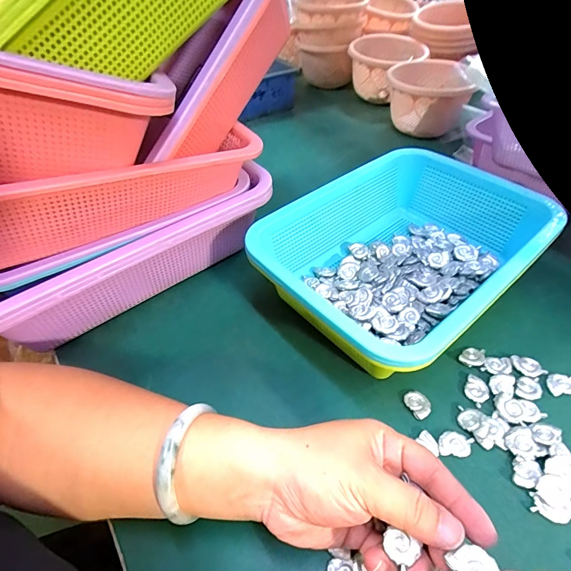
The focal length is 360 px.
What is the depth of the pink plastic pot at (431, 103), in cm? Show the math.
Edge pixels: (389, 90), (476, 90)
Actual size ≈ 15.3 cm
Apparent size = 476 - 389 = 87 px
Distance = focal length * actual size / apparent size = 360 * 15.3 / 87 = 63.3 cm
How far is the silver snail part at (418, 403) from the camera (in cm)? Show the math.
Edge pixels: (408, 391), (427, 416)
Actual size ≈ 2.6 cm
Apparent size = sqrt((427 - 408)^2 + (416 - 391)^2) = 31 px
Distance = focal length * actual size / apparent size = 360 * 2.6 / 31 = 30.2 cm
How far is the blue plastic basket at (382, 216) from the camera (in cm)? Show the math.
Edge pixels: (542, 195), (365, 372)
Actual size ≈ 25.2 cm
Apparent size = sqrt((542 - 365)^2 + (372 - 195)^2) = 250 px
Distance = focal length * actual size / apparent size = 360 * 25.2 / 250 = 36.3 cm
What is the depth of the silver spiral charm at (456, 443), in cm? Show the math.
Edge pixels: (438, 440), (473, 440)
Actual size ≈ 2.7 cm
Apparent size = 473 - 438 = 35 px
Distance = focal length * actual size / apparent size = 360 * 2.7 / 35 = 27.8 cm
